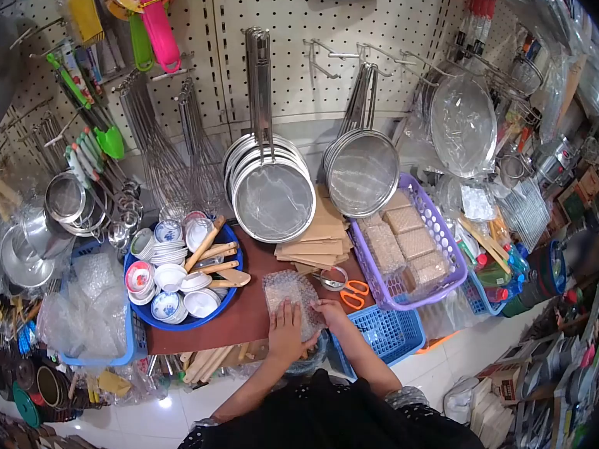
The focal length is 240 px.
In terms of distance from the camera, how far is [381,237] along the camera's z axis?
685 millimetres

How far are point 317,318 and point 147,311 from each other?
0.442 m

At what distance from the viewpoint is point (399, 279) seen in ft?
2.314

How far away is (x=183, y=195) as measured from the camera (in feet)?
1.909

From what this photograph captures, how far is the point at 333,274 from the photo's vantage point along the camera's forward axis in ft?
2.346

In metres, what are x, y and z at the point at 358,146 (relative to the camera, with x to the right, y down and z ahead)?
(0.148, -0.193, 0.559)

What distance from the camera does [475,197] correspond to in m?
0.799

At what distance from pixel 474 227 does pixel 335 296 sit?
0.648 meters

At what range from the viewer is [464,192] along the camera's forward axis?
0.803 meters

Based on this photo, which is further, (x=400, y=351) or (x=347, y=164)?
(x=400, y=351)

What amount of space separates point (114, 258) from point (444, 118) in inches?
40.65

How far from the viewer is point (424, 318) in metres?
1.088

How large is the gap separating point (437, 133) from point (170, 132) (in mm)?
645

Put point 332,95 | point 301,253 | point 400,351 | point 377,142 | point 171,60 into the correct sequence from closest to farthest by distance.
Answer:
point 171,60 < point 332,95 < point 377,142 < point 301,253 < point 400,351

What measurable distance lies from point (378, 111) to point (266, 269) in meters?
0.564

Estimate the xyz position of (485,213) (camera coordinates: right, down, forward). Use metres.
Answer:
(0.759, -0.043, 0.746)

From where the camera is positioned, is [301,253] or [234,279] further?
[301,253]

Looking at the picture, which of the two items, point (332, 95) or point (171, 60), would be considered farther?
point (332, 95)

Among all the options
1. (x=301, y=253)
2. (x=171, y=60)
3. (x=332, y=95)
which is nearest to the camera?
(x=171, y=60)

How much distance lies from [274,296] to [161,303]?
300mm

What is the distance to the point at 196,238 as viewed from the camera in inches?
21.96

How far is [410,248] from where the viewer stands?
68.5 cm

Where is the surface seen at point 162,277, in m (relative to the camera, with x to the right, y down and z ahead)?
(-0.322, 0.127, 0.488)
